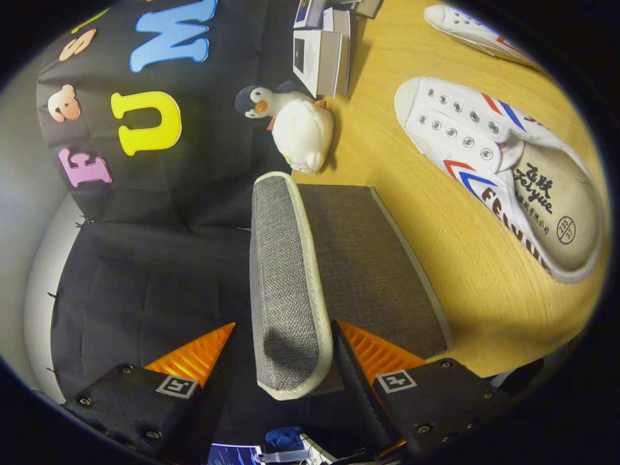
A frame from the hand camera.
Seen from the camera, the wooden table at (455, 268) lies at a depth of 20.1 centimeters.
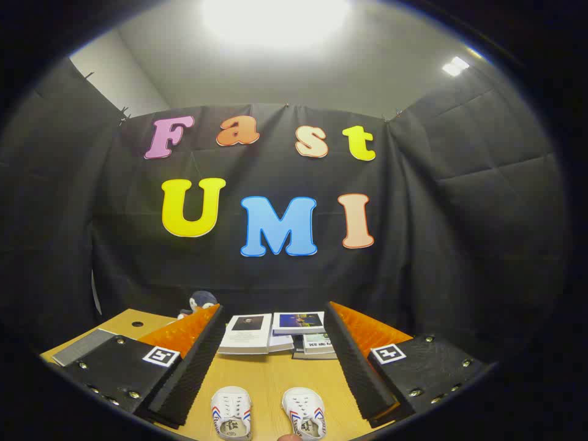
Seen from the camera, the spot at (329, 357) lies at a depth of 48.2 centimeters.
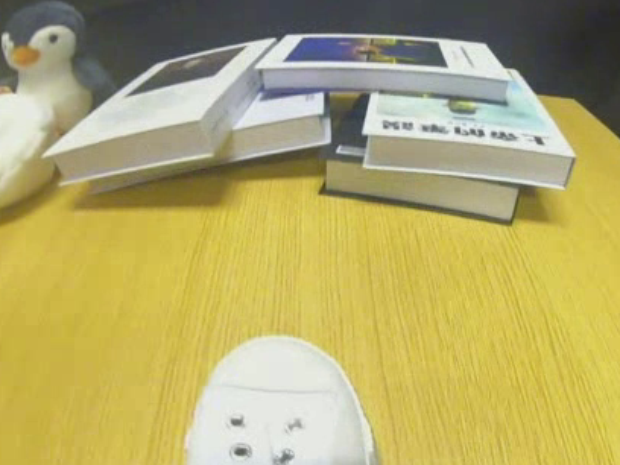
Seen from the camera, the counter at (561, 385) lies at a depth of 24.8 centimeters.
